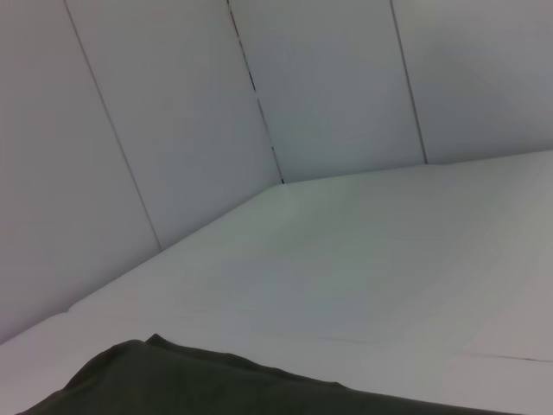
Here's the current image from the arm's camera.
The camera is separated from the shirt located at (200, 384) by 0.50 meters.
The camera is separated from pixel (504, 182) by 0.79 meters.
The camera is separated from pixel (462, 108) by 0.93 meters.
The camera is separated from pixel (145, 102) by 1.01 meters.
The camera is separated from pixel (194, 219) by 1.09 meters.
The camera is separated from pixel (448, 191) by 0.83 meters.
